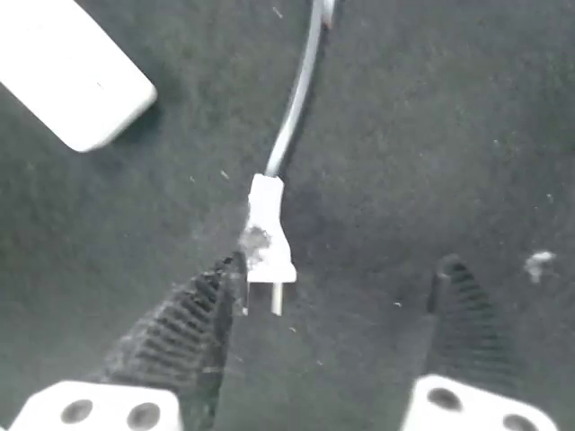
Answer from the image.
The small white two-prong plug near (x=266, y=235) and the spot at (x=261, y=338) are 0.05 meters apart.
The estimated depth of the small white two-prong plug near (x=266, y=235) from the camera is 0.15 meters.
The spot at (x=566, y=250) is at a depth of 0.16 meters.
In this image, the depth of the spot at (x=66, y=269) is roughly 0.16 meters.
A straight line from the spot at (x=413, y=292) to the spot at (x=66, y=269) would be 0.14 meters long.
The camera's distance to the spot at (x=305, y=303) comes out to 0.17 meters.
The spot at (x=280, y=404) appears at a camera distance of 0.18 meters.
